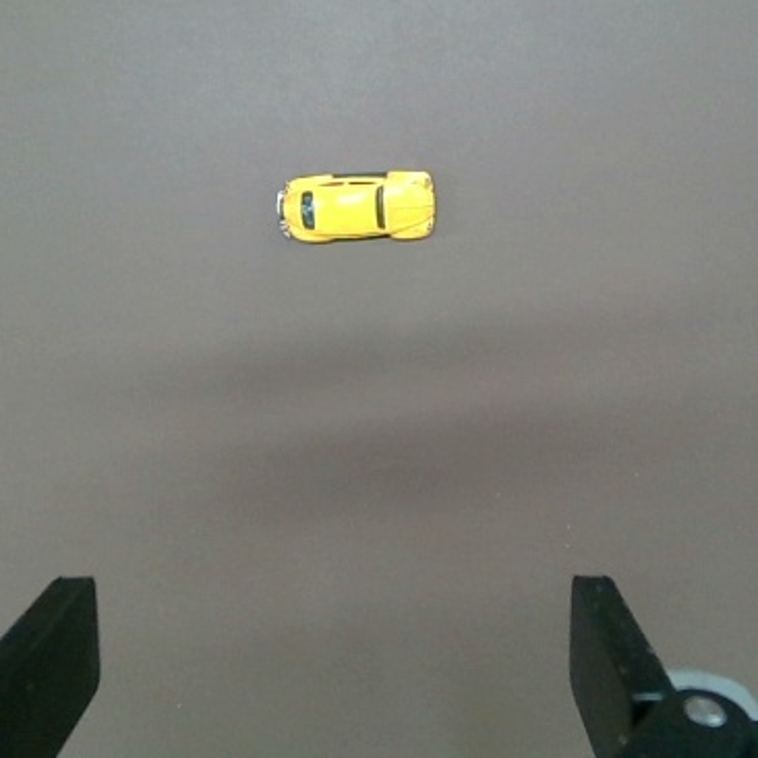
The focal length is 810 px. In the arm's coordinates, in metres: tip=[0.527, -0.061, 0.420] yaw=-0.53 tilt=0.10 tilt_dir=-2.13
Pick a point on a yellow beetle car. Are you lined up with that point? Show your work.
Yellow beetle car: at (392, 203)
Where the gripper would land: (375, 260)
Gap right in the image ≈ 0.013 m
Gap up in the image ≈ 0.043 m
Image right, in the arm's axes = (cos(yaw), sin(yaw)) = (cos(-0.53), sin(-0.53)) = (0.863, -0.506)
Image up, in the arm's axes = (-sin(yaw), cos(yaw)) = (0.506, 0.863)
Move = gap right × image right + gap up × image up = 0.013 × (0.863, -0.506) + 0.043 × (0.506, 0.863) = (0.033, 0.031) m
New position = tip + move = (0.527, -0.061) + (0.033, 0.031) = (0.560, -0.030) m
Length of the move = √(0.033² + 0.031²) = 0.045 m
Lined up (within 0.02 m)? 0.045 ≥ 0.02, so no
